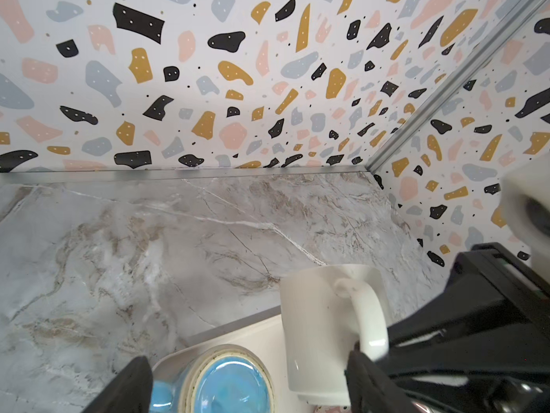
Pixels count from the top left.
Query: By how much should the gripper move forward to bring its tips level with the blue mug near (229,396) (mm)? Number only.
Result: 65
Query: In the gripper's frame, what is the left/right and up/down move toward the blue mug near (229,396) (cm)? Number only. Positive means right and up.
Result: -1.7, -12.5
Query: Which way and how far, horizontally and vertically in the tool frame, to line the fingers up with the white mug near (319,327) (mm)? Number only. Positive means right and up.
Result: 45, -52
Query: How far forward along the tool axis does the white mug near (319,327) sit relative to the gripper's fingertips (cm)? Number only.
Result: 6.4
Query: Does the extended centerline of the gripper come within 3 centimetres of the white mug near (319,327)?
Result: no
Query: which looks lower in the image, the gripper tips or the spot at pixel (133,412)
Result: the spot at pixel (133,412)
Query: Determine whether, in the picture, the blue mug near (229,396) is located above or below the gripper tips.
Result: below
